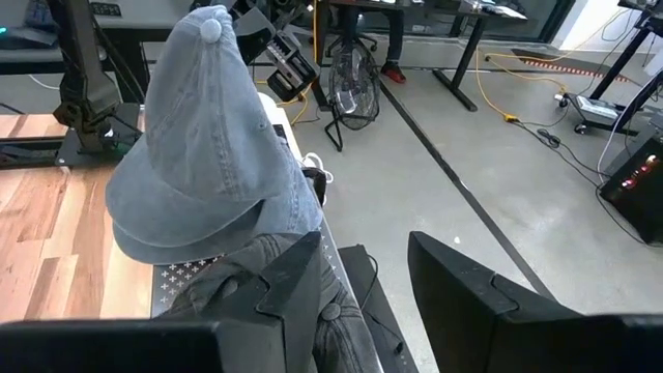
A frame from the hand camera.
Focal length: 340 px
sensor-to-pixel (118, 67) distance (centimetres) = 88.3
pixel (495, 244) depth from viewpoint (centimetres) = 186.9
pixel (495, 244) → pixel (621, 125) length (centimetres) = 200.4
